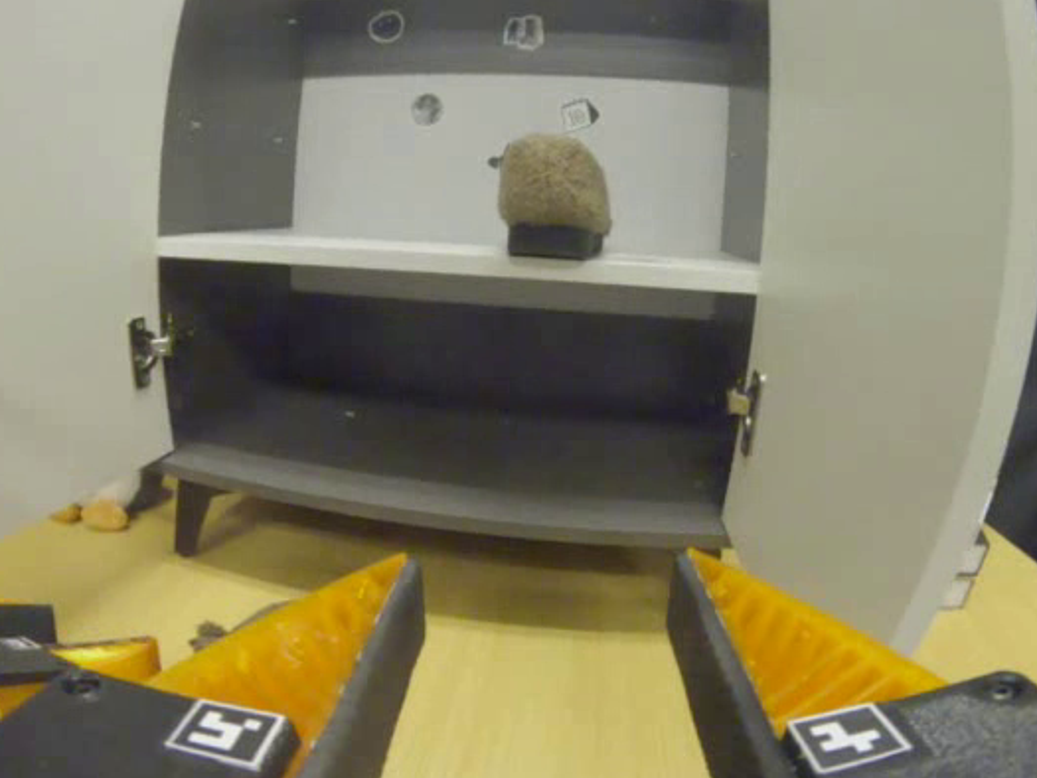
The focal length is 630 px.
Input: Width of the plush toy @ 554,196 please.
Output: About 0.067m, judging by the image.
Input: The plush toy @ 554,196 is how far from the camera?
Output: The camera is 0.374m from the plush toy @ 554,196.
